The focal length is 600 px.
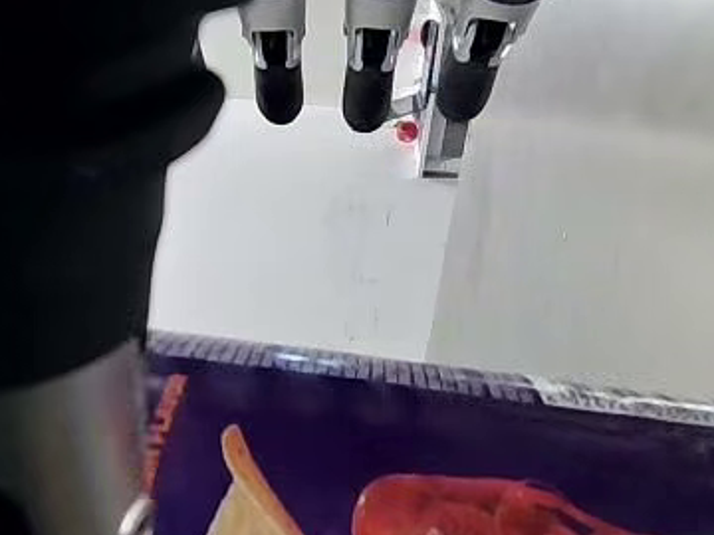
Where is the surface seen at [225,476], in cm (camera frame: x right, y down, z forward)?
(-1.9, 3.1, 8.7)

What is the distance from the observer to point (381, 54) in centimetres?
18.2

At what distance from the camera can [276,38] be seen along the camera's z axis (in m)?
0.18

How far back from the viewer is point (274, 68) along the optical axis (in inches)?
7.51

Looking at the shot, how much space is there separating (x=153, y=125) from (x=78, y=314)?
0.02 meters

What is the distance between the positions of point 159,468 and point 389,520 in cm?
3.4

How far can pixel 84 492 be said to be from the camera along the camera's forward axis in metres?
0.07

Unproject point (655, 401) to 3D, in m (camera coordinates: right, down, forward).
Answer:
(0.050, 0.022, 0.112)

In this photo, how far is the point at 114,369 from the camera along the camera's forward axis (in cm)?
6.3

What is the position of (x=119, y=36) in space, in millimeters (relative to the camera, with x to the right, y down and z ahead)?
(-20, -20, 47)

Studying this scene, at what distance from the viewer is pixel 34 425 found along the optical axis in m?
0.06

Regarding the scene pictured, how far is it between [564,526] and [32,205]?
0.08m

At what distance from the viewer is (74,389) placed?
6.0cm

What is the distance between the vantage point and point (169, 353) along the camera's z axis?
9.9 cm

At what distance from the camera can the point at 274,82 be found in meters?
0.20
